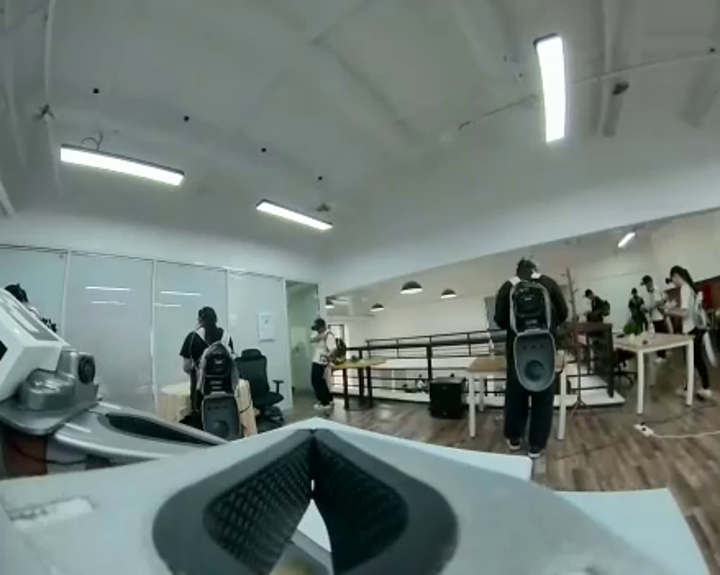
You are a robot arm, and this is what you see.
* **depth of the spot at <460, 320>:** 4.56 metres.
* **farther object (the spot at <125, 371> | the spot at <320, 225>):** The spot at <320, 225>.
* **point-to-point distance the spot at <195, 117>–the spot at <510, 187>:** 4.21 metres.
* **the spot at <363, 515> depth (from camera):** 0.06 metres.
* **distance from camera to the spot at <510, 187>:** 3.37 metres.
